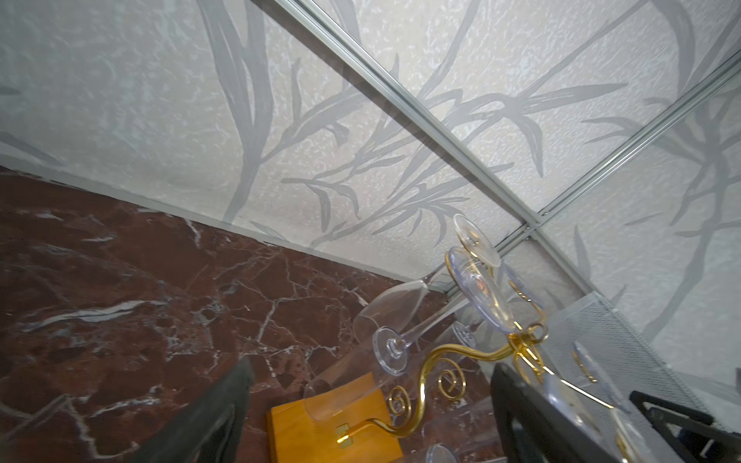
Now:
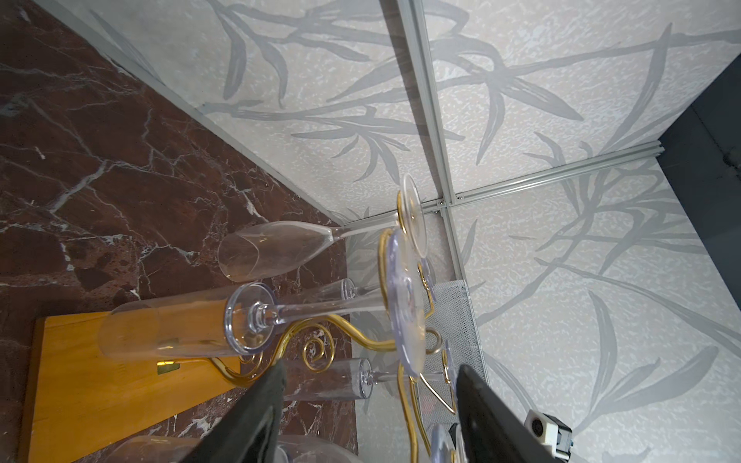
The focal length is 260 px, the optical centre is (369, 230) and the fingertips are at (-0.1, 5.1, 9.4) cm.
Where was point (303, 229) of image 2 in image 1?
[402, 291]
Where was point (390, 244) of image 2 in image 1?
[449, 259]
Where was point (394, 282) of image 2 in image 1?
[464, 282]
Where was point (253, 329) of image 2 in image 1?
[393, 356]
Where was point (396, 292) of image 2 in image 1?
[466, 283]
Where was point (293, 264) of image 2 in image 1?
[404, 319]
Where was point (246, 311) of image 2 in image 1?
[384, 346]
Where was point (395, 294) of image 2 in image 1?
[466, 284]
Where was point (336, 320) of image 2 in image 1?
[455, 348]
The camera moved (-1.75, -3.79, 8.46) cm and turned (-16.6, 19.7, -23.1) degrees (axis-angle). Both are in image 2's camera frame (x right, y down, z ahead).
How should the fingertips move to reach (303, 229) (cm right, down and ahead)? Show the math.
Same point in image 1: (402, 291)
Lens distortion: small, but non-square pixels can throw off triangulation
Depth by eye: about 26.1 cm
Right of the camera = (x - centre x) * depth / focal length = (303 - 369) * 26.1 / 260 = -6.6 cm
Down from the camera = (y - centre y) * depth / focal length = (229 - 230) * 26.1 / 260 = -0.1 cm
From the fingertips = (right, down, depth) - fingertips = (-6.6, -0.1, 26.1) - (-0.1, 5.1, 9.4) = (-6.5, -5.2, 16.7) cm
Is that point where the fingertips would close? no
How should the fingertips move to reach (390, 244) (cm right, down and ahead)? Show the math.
Same point in image 1: (449, 259)
Lens distortion: small
With the camera's turn undone = (449, 259) rotated by (16.6, -19.7, 23.1) degrees = (357, 195)
Parallax in y = 195 - 244 = -49 px
Pixels from centre = 195 - 230 = -35 px
Depth = (focal length * move down - pixels from centre * move ahead) / parallax = (260 * (-3.79) - (-35) * 8.46) / (-49) = (-985.4 - (-296.1)) / (-49) = -689.3 / (-49) = 14.1 cm
Right of the camera = (x - centre x) * depth / focal length = (390 - 369) * 14.1 / 260 = 1.1 cm
Down from the camera = (y - centre y) * depth / focal length = (244 - 230) * 14.1 / 260 = 0.8 cm
From the fingertips = (right, down, depth) - fingertips = (1.1, 0.8, 14.1) - (-0.1, 5.1, 9.4) = (1.2, -4.3, 4.7) cm
Is that point where the fingertips would close? no
